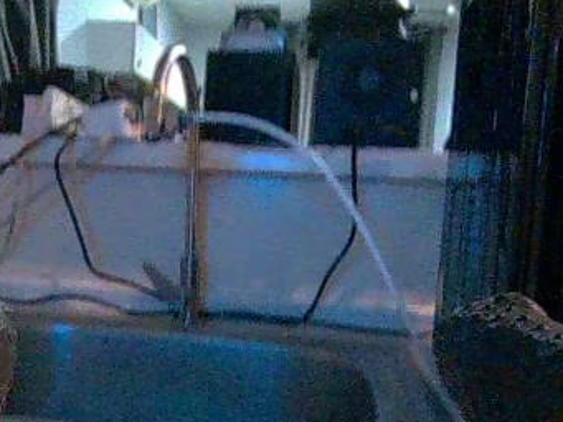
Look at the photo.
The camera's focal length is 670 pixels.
| relative depth point (x=378, y=165) wrt point (x=446, y=343) | 28.6 inches |
| relative depth point (x=30, y=137) wrt point (x=517, y=391) | 31.5 inches |
| measured depth of point (x=202, y=274) | 35.0 inches |
| range to point (x=208, y=281) | 35.1 inches |
| measured distance point (x=208, y=281) to point (x=517, y=391) | 32.2 inches |
| estimated 3D distance, point (x=30, y=137) to point (x=446, y=343) | 34.3 inches |
| direct distance point (x=382, y=188)–point (x=378, y=165) | 1.3 inches |
